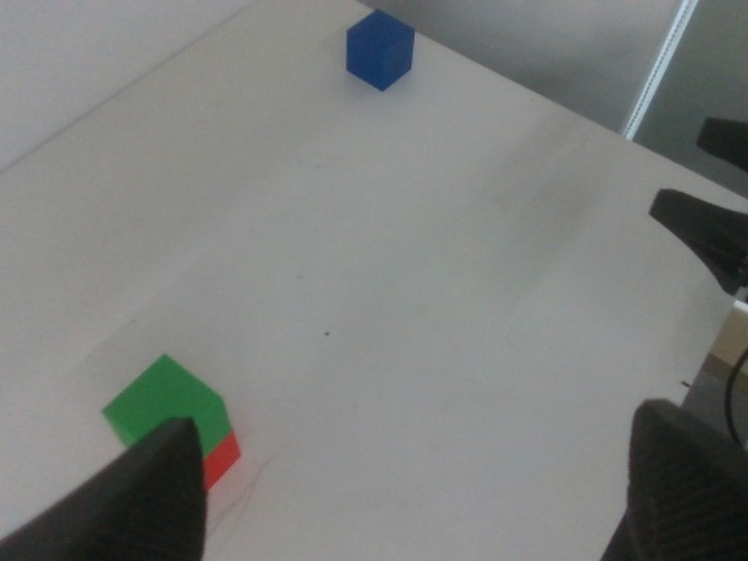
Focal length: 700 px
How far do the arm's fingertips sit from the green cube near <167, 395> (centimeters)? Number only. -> 35.2
